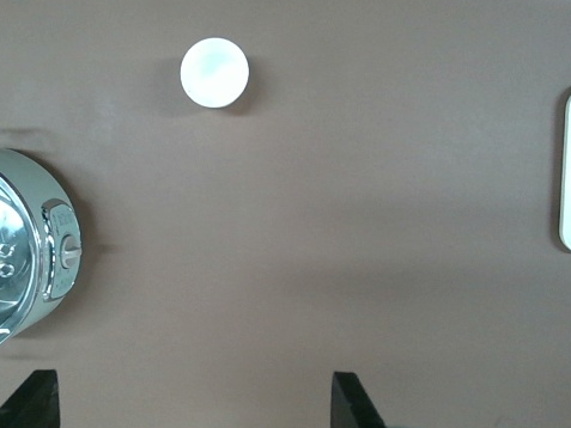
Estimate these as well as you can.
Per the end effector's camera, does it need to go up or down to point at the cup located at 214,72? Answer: up
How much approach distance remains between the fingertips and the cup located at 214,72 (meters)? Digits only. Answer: 0.397
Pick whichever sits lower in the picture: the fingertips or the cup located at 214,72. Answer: the fingertips
